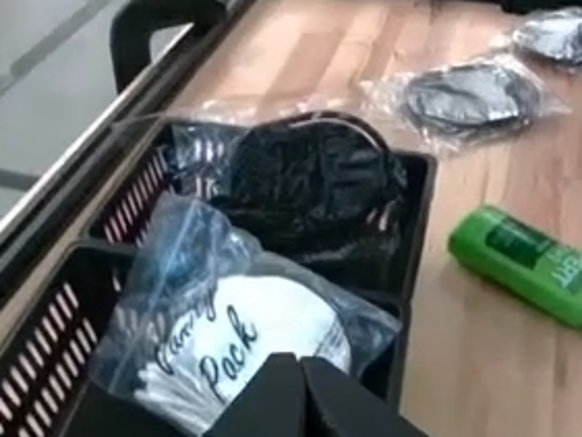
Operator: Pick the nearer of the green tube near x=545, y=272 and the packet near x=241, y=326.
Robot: the packet
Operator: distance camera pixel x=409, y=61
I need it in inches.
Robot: Around 22.9 in.
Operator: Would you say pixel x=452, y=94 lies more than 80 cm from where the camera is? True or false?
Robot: false
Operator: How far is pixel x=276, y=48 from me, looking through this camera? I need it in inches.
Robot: Close to 23.6 in.
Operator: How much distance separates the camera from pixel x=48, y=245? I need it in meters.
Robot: 0.385 m.
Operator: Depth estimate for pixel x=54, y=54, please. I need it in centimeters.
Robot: About 271.6 cm.
